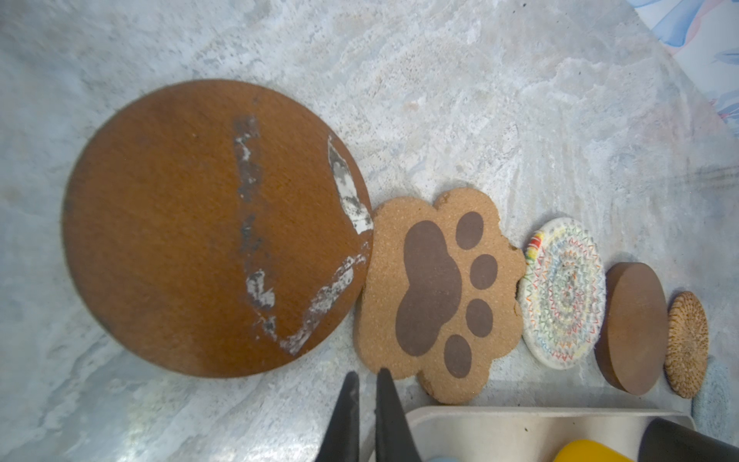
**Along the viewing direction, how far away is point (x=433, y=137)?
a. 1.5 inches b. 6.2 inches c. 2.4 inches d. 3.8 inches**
b

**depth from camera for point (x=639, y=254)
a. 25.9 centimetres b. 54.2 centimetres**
a

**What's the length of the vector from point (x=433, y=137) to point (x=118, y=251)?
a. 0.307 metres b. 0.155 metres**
b

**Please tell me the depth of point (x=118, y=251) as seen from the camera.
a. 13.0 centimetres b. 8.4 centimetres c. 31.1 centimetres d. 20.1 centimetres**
b

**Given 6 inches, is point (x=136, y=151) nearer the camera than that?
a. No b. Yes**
b

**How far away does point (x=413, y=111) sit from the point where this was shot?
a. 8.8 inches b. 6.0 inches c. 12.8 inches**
b

